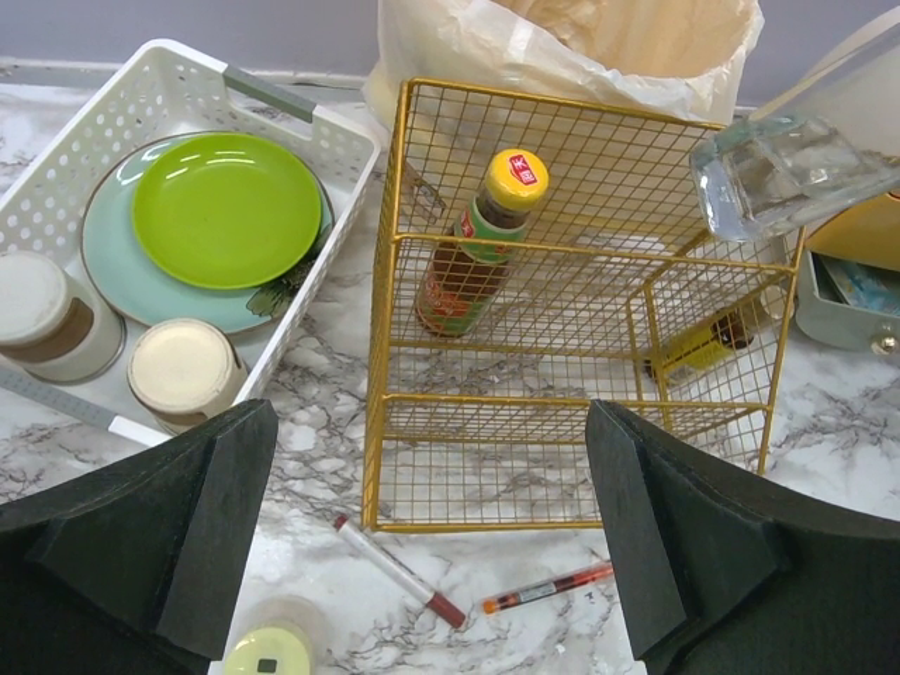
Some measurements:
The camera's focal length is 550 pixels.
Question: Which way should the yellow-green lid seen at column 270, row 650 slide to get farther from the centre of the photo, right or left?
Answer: left

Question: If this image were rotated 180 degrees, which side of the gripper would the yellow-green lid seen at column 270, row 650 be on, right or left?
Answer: right

